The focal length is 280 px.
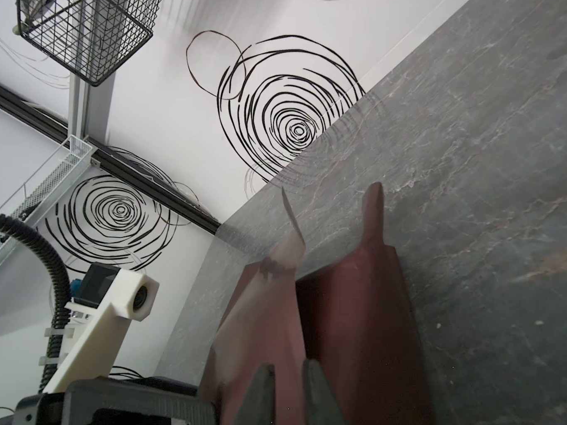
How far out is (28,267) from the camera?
605 millimetres

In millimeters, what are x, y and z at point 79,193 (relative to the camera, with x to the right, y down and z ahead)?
(-512, -43, 711)

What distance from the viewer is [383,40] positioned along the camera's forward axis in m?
0.415

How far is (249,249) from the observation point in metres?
0.504

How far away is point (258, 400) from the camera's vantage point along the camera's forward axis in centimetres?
7.4

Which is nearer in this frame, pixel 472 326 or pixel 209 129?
pixel 472 326

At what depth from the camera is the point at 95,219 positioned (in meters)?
0.710

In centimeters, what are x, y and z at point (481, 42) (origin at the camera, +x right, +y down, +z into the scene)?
(18.7, -14.9, 26.1)

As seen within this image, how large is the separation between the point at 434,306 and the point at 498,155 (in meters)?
0.106

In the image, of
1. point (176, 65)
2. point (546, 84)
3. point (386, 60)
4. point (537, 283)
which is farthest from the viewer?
point (176, 65)

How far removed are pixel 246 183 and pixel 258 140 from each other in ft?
0.457

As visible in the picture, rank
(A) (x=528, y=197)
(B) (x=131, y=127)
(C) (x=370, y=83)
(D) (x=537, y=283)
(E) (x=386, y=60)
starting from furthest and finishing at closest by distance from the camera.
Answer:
1. (B) (x=131, y=127)
2. (C) (x=370, y=83)
3. (E) (x=386, y=60)
4. (A) (x=528, y=197)
5. (D) (x=537, y=283)

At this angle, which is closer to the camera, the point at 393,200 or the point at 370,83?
the point at 393,200

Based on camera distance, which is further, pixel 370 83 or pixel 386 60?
pixel 370 83

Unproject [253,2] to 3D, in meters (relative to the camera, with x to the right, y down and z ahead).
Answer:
(-0.045, -0.300, 0.431)

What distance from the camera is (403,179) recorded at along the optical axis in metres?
0.254

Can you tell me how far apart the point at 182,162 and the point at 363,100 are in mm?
508

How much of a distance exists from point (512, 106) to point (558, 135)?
4.7 cm

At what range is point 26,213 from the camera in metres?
0.552

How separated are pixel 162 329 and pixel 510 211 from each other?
0.740 m

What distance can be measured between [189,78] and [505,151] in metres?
0.544

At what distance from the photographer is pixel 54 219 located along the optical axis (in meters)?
0.662

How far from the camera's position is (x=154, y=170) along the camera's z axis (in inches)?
31.65
